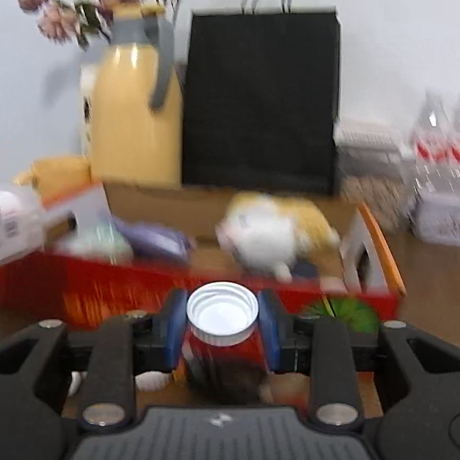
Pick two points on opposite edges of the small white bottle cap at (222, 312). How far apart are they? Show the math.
Actual size: about 2.1 cm
Edge pixels: (219, 282), (227, 347)
Apparent size = sqrt((227 - 219)^2 + (347 - 282)^2) = 65 px
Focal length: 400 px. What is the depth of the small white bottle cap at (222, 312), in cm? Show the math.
Distance from the camera = focal length * actual size / apparent size = 400 * 2.1 / 65 = 12.9 cm
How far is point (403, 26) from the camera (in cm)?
58.6
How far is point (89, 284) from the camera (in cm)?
26.7
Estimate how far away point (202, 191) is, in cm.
47.0
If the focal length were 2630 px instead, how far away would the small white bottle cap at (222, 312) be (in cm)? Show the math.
Distance from the camera = focal length * actual size / apparent size = 2630 * 2.1 / 65 = 85.0 cm
